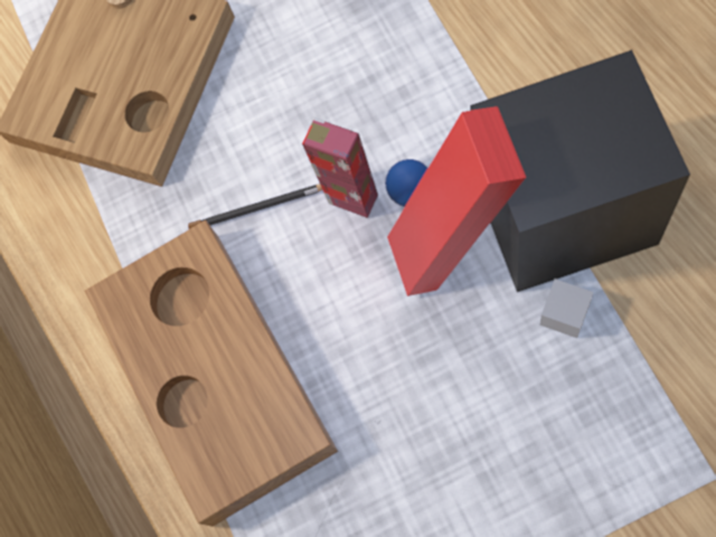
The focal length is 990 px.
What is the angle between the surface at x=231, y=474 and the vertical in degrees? 90 degrees.
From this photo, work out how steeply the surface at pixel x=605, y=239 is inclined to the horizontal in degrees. 90 degrees.
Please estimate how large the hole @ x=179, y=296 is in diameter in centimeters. 4 cm.
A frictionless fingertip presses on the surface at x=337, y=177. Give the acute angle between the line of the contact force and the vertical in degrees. 90 degrees.
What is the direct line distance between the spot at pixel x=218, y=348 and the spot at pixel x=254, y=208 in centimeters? 11 cm.
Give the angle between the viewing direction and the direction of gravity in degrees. 20 degrees.
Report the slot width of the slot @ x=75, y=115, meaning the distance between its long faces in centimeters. 2 cm.
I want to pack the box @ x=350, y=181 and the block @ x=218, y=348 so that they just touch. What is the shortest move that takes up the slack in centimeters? 8 cm.
